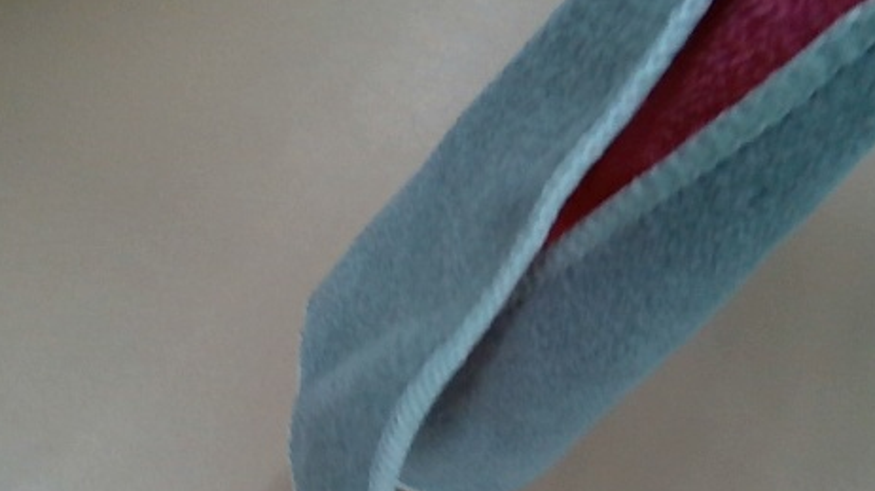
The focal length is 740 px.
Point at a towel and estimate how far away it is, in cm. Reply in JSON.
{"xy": [781, 6], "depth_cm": 11.3}
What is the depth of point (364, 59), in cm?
51.1
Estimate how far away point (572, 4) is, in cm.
13.8
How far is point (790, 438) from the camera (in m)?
0.50
